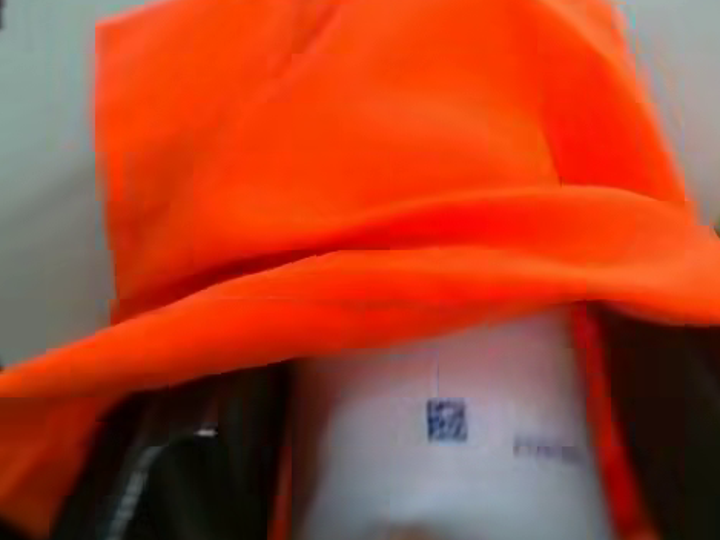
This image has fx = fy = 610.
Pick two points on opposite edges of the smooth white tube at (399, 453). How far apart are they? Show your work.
Actual size ≈ 3.4 cm
Endpoints: (295, 453), (591, 453)
Size in the image = 591 − 295 = 296 px
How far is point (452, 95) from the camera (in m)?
0.09
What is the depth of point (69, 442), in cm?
6.1
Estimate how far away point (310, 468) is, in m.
0.07
